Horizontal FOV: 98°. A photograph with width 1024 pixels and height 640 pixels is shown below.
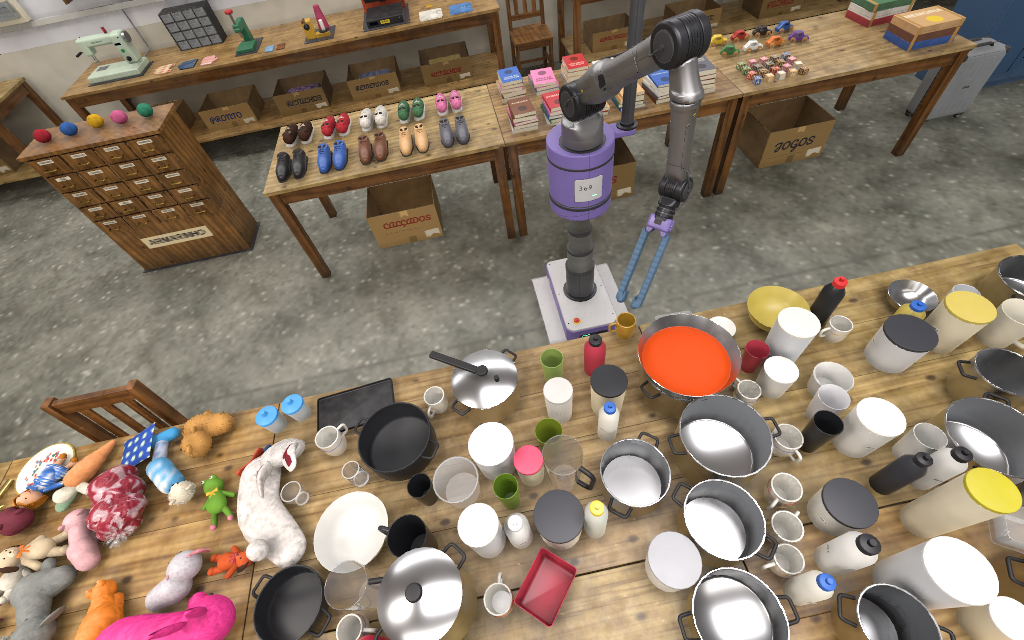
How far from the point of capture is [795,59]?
2.871m

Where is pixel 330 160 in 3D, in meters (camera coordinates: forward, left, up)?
(2.809, 1.130, 0.993)

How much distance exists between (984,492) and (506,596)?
1.227 m

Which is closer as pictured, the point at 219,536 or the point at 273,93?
the point at 219,536

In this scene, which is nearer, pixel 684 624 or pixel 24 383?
pixel 684 624

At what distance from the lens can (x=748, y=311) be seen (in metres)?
1.757

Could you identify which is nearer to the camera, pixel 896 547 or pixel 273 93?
pixel 896 547

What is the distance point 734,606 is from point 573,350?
3.092ft

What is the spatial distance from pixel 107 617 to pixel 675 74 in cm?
227.4

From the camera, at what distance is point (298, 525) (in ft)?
4.953

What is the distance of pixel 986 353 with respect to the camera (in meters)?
1.460

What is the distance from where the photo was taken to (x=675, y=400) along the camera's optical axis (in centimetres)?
147.4

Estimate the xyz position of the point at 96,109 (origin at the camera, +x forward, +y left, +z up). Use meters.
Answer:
(4.604, 4.241, 2.149)

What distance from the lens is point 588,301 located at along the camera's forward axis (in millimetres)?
2626

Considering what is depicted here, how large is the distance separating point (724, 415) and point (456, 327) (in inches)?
70.71

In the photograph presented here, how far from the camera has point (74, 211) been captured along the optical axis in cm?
432.8

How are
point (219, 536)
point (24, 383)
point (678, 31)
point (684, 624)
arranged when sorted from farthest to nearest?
point (24, 383), point (219, 536), point (684, 624), point (678, 31)

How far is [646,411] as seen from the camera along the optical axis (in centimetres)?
160.7

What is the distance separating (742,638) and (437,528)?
0.904m

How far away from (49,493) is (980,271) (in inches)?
145.51

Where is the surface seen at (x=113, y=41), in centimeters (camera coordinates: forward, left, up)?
(381.2, 336.8, 235.4)

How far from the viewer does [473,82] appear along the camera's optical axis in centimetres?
442.1

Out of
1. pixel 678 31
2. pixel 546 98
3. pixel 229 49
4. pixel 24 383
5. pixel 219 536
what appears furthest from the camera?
pixel 229 49
